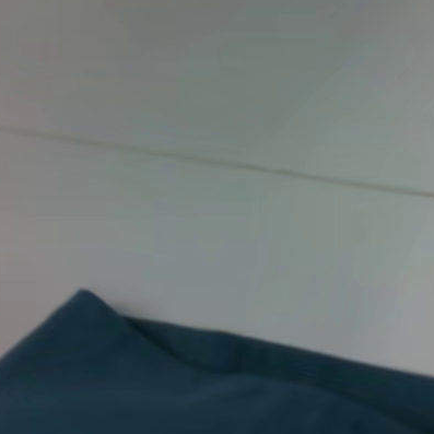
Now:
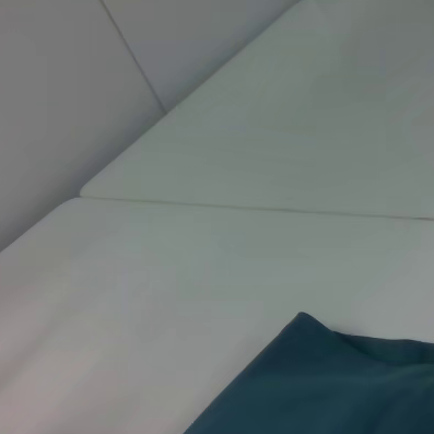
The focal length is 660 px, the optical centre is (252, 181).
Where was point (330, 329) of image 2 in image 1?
[119, 313]
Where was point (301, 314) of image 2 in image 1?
[82, 292]
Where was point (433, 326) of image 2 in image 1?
[256, 316]
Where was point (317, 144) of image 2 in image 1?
[122, 68]
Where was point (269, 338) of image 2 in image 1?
[33, 323]
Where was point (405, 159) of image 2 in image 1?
[229, 97]
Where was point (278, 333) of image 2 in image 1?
[46, 317]
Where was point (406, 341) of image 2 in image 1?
[220, 336]
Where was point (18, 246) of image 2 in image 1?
out of view
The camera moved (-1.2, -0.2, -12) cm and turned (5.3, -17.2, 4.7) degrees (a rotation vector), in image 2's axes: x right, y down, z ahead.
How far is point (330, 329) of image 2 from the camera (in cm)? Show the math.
Same point in image 1: (119, 313)
Lens distortion: small
Without the rotation = (119, 313) rotated by (-5.3, 17.2, -4.7) degrees = (332, 379)
Parallax in y = 379 - 329 = 50 px
Pixels from centre = 379 - 181 = 198 px
Depth = (focal length * move down - pixels from centre * move ahead) / parallax = (660 * (-0.2) - 198 * (-12)) / 50 = (-132 - (-2376)) / 50 = 2244 / 50 = 44.9 cm
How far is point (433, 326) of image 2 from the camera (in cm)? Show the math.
Same point in image 1: (256, 316)
Lens distortion: small
Without the rotation = (256, 316) rotated by (-5.3, 17.2, -4.7) degrees = (478, 381)
Parallax in y = 381 - 326 = 55 px
Pixels from centre = 381 - 181 = 200 px
Depth = (focal length * move down - pixels from centre * move ahead) / parallax = (660 * (-0.2) - 200 * (-12)) / 55 = (-132 - (-2400)) / 55 = 2268 / 55 = 41.2 cm
